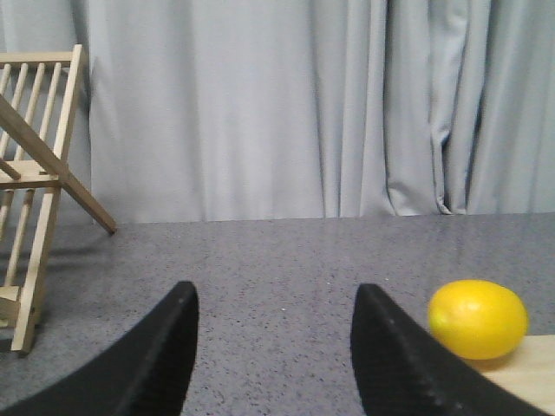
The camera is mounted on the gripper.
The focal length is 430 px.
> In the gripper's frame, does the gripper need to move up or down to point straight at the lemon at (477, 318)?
down
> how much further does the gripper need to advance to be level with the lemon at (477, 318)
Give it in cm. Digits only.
17.8
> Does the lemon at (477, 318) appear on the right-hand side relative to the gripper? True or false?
true
